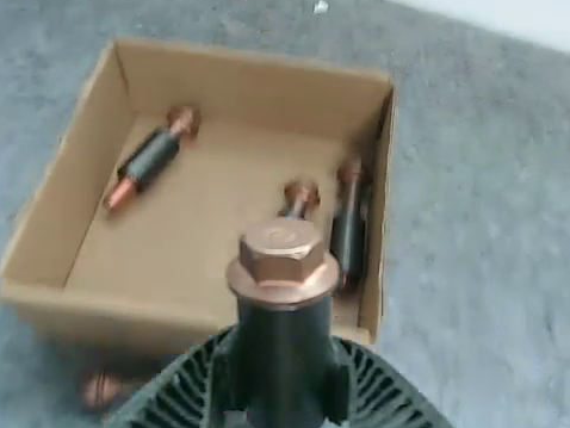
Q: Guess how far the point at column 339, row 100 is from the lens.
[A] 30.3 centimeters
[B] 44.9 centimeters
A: [A]
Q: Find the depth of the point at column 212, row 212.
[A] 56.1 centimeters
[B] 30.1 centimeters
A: [B]
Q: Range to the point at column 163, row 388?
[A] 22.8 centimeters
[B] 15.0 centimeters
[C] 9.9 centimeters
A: [C]
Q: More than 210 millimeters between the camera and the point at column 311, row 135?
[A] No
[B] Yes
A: [B]
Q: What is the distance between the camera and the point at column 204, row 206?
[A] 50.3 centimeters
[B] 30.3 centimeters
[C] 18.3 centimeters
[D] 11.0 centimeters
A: [B]
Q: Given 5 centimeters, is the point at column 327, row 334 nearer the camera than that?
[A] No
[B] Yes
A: [A]
